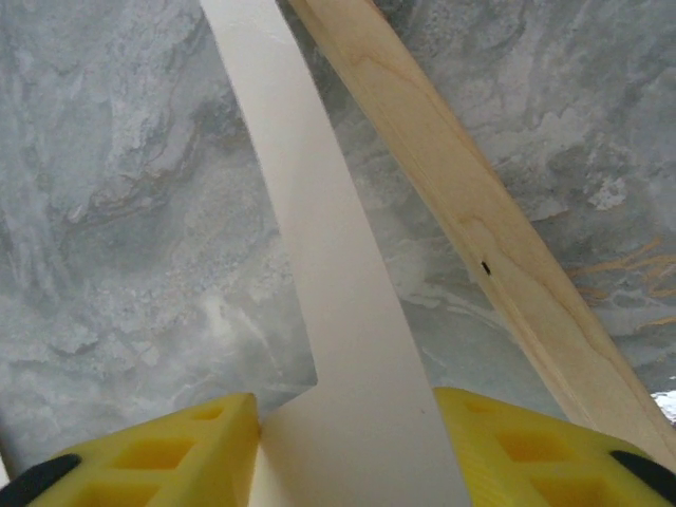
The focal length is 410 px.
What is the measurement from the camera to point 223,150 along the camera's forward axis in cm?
15.8

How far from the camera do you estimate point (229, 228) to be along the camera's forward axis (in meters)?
0.16

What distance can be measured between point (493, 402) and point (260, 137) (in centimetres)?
9.1

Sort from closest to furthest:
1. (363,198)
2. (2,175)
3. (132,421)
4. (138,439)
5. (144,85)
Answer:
1. (138,439)
2. (363,198)
3. (144,85)
4. (132,421)
5. (2,175)

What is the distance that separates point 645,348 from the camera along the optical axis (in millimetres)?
109

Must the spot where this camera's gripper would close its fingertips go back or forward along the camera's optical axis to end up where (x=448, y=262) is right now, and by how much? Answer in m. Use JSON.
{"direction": "forward", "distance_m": 0.035}

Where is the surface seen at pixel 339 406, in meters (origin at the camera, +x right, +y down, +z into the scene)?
(0.000, 0.033, 0.088)

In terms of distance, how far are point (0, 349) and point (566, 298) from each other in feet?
0.95

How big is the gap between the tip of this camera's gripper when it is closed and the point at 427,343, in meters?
0.05

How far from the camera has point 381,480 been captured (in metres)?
0.08

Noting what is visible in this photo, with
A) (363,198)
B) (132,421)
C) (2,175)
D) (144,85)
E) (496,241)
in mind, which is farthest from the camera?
(2,175)

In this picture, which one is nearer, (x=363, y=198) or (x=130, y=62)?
(x=363, y=198)

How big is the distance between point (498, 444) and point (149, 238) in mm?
161

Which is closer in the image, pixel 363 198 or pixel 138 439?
pixel 138 439

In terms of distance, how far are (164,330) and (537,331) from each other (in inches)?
5.87

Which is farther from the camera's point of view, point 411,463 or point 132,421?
point 132,421

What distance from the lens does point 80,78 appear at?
0.610 ft

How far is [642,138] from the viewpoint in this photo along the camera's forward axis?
10.5cm

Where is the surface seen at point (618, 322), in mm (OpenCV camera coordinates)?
(76, 19, 111)

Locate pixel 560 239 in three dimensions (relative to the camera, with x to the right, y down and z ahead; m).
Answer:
(0.062, -0.004, 0.115)

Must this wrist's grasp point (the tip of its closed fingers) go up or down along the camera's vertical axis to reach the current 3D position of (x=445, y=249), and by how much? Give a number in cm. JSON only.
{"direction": "up", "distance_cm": 3.7}

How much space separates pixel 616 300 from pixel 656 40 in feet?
0.22

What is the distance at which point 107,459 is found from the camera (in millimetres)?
63

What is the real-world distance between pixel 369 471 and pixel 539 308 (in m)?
0.06

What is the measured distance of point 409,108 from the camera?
11.5cm

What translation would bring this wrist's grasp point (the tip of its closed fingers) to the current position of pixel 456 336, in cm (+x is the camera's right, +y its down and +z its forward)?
(3.6, -0.9, 3.6)

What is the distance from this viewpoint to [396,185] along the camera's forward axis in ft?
0.43
